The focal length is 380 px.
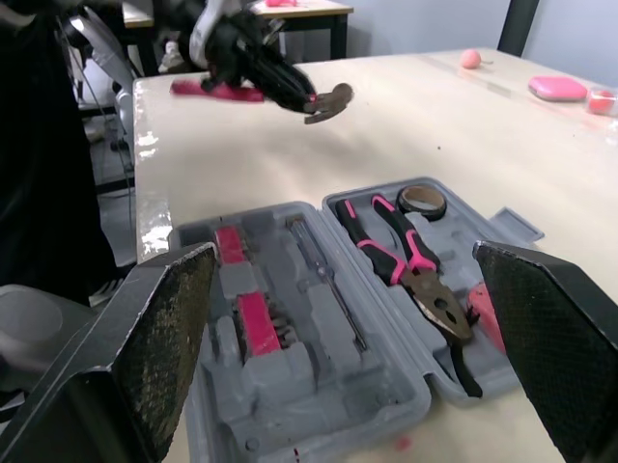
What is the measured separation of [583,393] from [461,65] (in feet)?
2.65

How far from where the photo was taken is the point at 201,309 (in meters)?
0.09

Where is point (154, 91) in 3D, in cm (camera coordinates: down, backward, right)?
(-23.4, -63.0, -26.2)

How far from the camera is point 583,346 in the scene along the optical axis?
2.46 inches

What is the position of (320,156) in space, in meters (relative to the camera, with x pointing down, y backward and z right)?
(-0.084, -0.429, 0.010)

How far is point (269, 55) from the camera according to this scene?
32.4 centimetres

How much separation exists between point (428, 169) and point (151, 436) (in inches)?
15.14

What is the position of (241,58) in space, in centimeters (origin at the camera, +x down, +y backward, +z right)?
(-14.7, -32.1, -5.9)

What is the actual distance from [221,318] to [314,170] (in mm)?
214

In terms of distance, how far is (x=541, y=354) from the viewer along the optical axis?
0.243 ft

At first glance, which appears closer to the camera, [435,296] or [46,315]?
[435,296]

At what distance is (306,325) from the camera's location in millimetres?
236

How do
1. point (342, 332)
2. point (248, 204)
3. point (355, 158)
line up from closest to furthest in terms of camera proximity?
point (342, 332) → point (248, 204) → point (355, 158)

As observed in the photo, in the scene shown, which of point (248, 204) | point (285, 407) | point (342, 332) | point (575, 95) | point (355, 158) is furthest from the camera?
point (575, 95)

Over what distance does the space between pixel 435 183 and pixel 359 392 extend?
0.21 m

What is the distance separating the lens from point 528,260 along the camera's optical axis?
0.258 feet

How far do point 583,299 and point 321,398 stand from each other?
0.536ft

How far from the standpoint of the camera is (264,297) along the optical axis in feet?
0.81

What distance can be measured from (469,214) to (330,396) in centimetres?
19.5

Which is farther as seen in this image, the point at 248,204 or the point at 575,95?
the point at 575,95

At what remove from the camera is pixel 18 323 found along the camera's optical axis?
1.119 ft

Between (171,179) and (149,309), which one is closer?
(149,309)

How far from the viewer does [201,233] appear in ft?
1.00
